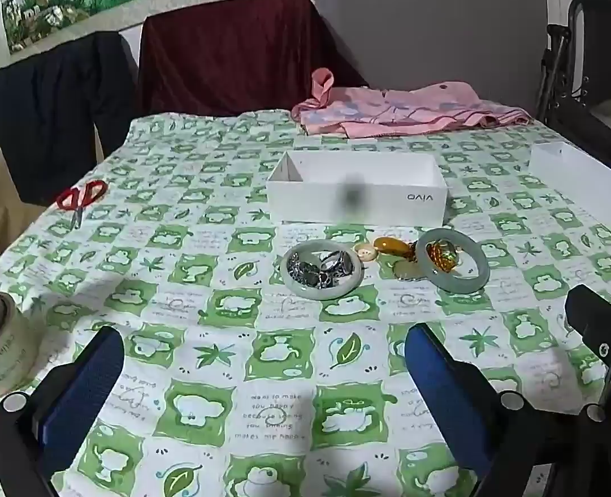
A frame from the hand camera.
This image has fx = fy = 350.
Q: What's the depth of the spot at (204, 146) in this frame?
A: That's 606 mm.
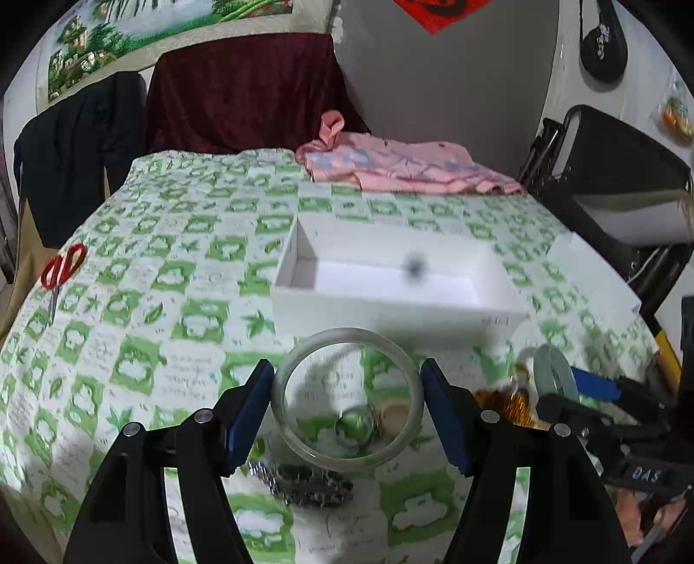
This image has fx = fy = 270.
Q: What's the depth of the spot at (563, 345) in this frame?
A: That's 207 mm.
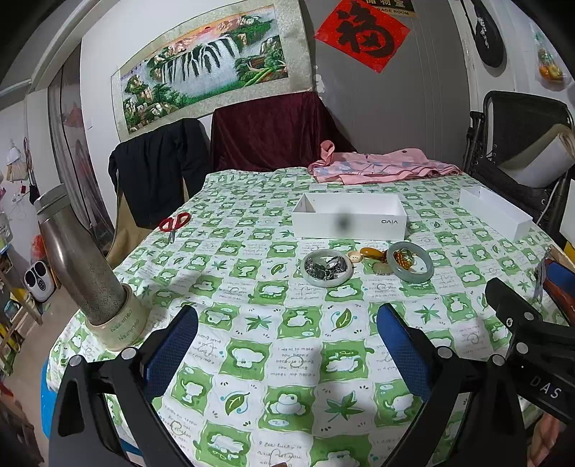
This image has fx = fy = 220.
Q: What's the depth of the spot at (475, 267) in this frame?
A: That's 237 mm.
